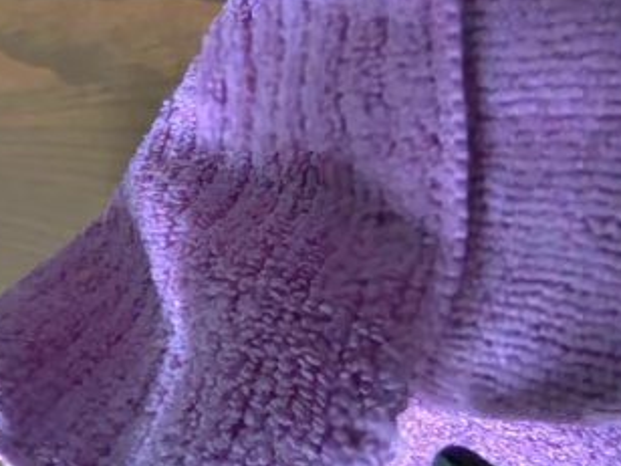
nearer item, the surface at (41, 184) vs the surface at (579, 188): surface at (579, 188)
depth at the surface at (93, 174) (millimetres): 173
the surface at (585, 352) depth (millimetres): 96
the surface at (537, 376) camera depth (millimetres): 99
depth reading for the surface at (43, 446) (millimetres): 101
